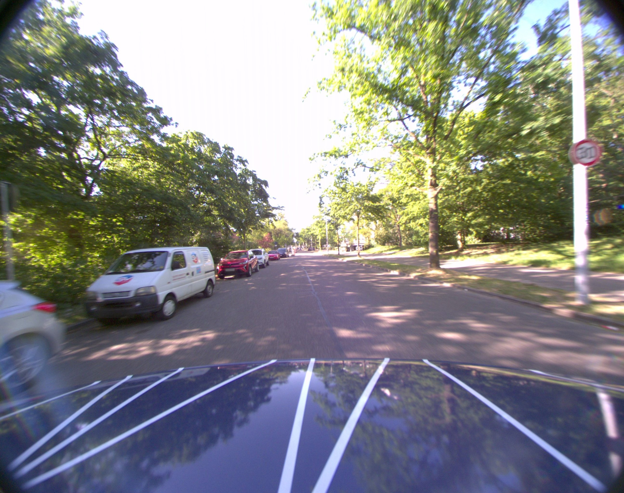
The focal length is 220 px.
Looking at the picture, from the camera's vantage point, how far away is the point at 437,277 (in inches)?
374

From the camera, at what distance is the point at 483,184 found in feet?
43.0

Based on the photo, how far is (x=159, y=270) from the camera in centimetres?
623

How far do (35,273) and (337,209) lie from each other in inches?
758

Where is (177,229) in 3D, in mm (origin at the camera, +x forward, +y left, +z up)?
(11101, 6874, 977)

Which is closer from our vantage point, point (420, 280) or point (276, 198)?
point (420, 280)

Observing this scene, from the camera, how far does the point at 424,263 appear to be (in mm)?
16134

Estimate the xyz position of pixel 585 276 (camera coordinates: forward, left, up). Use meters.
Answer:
(8.31, -10.34, -1.05)

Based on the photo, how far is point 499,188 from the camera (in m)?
15.7

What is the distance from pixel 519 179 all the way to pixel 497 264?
6322 mm

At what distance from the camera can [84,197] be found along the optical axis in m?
9.27

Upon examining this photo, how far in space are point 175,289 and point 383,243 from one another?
136 ft

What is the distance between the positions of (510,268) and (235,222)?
54.3 ft

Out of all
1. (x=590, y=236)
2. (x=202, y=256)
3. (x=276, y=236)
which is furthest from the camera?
(x=276, y=236)

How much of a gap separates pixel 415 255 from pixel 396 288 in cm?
1591

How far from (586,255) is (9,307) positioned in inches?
730

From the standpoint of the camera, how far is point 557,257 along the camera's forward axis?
1133 cm

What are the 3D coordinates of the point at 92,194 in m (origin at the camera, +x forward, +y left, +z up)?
(9.42, 9.48, 2.35)

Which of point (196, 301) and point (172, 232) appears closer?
point (196, 301)

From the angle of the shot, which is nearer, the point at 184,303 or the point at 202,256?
the point at 184,303

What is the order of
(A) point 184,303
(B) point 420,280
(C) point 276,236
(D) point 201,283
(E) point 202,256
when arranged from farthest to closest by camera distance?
1. (C) point 276,236
2. (B) point 420,280
3. (E) point 202,256
4. (D) point 201,283
5. (A) point 184,303

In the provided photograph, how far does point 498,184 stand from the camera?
13976 millimetres

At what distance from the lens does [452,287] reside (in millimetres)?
7785
